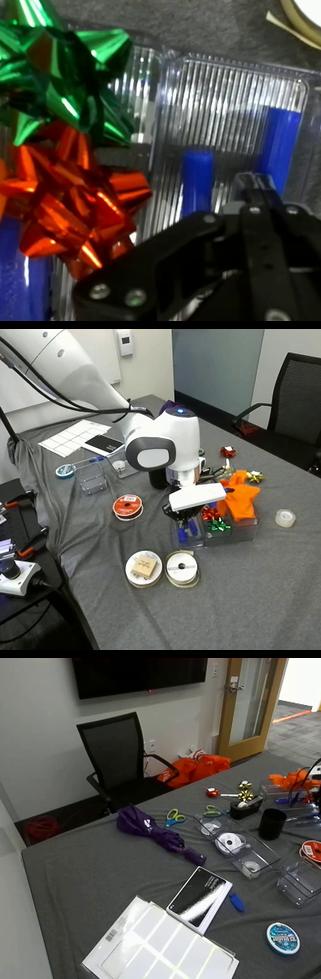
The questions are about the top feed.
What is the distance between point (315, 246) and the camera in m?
0.092

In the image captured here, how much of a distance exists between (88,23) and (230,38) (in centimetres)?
7.6

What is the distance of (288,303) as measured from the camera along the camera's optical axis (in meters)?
0.070

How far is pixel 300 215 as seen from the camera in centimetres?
11.9

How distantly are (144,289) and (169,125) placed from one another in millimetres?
108

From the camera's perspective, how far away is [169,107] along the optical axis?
0.591 feet

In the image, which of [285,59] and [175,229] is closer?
[175,229]

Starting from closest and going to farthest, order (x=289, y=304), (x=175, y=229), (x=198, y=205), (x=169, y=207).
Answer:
(x=289, y=304) < (x=175, y=229) < (x=198, y=205) < (x=169, y=207)

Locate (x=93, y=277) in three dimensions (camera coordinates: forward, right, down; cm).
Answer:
(9.2, -1.8, 3.2)

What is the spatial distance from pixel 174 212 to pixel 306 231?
3.82 inches

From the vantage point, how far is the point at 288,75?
0.564 feet

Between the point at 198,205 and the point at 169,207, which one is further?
the point at 169,207

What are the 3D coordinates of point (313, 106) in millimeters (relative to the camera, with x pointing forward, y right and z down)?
(174, 85, -30)

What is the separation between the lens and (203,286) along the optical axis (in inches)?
4.60

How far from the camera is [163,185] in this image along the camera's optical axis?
0.188 metres

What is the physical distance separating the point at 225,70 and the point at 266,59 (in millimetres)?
23

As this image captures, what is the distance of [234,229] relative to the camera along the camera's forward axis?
120 mm

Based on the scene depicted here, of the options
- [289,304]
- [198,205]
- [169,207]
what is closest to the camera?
[289,304]

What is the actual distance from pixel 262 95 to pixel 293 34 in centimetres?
3.5

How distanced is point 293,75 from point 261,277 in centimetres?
12.8

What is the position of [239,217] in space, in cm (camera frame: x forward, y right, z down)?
(12.7, 3.1, 2.3)

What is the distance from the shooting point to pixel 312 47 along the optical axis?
0.168 m

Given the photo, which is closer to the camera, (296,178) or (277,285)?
(277,285)
